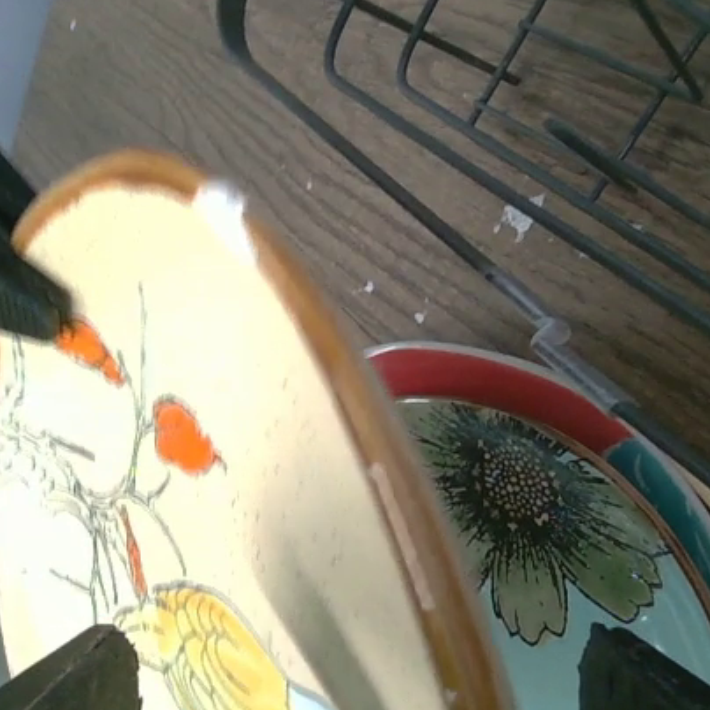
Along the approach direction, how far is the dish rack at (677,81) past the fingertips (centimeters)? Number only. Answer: 17.5
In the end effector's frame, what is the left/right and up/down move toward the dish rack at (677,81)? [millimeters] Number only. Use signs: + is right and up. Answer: [103, 78]
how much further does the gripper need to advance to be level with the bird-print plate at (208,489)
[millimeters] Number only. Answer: 33
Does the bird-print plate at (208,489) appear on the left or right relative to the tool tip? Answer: left
